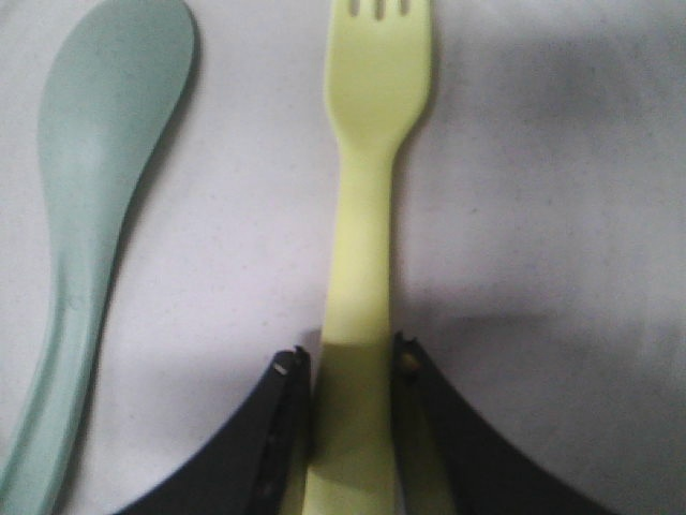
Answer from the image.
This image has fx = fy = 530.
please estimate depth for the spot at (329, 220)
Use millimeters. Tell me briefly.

The spot at (329, 220) sits about 132 mm away.

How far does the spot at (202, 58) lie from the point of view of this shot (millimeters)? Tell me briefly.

137 mm.

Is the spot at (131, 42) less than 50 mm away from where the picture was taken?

no

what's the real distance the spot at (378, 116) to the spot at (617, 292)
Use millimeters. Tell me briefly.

approx 69 mm

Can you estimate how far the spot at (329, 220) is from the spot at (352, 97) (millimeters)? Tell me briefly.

About 30 mm, straight-line.

